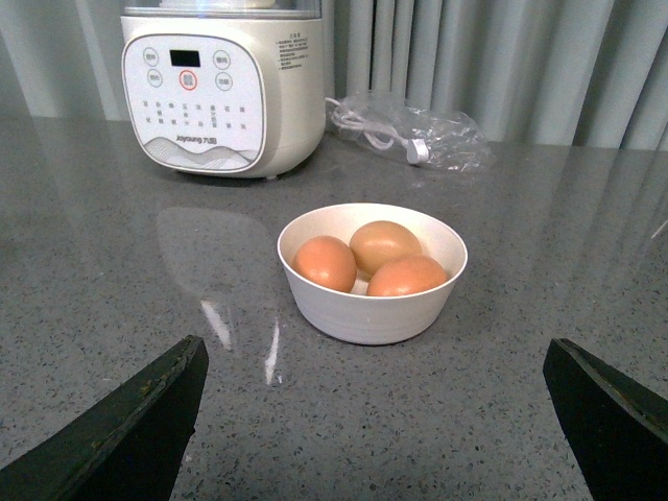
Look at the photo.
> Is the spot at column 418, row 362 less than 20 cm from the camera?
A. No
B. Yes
A
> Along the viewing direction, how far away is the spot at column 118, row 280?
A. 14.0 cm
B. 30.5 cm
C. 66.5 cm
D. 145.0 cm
B
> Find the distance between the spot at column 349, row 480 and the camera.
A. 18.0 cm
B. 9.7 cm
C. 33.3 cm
A
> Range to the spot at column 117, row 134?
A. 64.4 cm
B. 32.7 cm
A
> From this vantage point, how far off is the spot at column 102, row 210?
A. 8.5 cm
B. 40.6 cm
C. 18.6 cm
B
